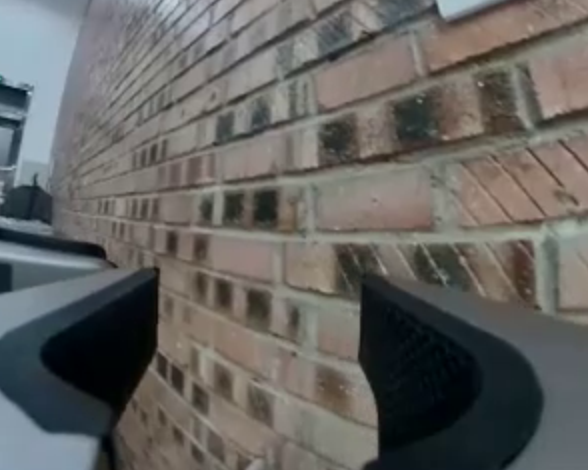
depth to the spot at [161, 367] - 0.560 meters
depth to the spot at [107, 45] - 1.209 meters
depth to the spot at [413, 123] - 0.229 meters
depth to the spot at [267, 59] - 0.343 meters
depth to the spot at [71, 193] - 1.498 meters
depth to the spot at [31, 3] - 2.892 meters
